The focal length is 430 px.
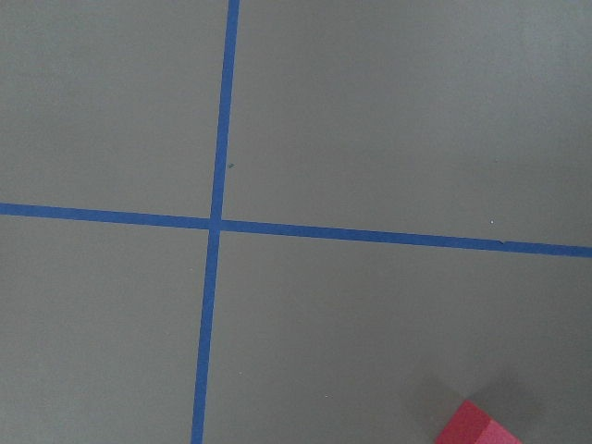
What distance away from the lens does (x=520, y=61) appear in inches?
16.51

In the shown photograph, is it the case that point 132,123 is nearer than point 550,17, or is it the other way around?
point 132,123

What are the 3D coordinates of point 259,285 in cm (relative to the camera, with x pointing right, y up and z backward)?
(-3.3, -5.6, -39.3)

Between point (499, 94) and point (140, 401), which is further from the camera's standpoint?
point (499, 94)

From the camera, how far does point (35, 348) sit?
37.9cm

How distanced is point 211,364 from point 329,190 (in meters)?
0.192

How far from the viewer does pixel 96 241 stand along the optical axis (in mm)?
387

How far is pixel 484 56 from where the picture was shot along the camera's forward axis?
417mm

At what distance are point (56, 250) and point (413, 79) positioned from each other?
14.42 inches

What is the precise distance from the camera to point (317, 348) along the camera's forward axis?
0.392 meters

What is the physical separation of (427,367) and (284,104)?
27.8 cm

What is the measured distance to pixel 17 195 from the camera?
15.20 inches

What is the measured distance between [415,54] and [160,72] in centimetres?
24.3

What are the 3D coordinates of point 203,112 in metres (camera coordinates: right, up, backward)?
(-0.086, 0.104, -0.399)

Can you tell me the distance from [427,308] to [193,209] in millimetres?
235

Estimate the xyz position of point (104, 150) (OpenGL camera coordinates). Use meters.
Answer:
(-0.176, 0.067, -0.392)

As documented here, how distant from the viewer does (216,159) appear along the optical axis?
398mm

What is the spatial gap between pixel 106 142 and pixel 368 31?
0.878 ft

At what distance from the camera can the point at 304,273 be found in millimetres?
396

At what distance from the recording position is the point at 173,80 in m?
0.400
